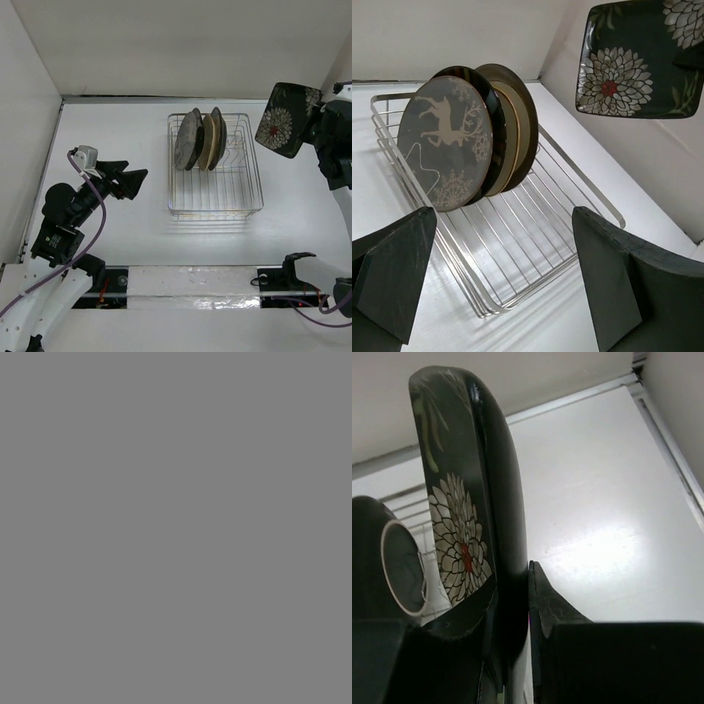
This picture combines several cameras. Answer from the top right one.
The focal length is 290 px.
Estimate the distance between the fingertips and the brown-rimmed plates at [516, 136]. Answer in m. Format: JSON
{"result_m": 0.293}

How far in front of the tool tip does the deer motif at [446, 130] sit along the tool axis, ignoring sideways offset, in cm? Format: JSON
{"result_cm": 26.3}

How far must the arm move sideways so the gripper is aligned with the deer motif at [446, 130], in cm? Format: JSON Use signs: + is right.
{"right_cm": -10.0}

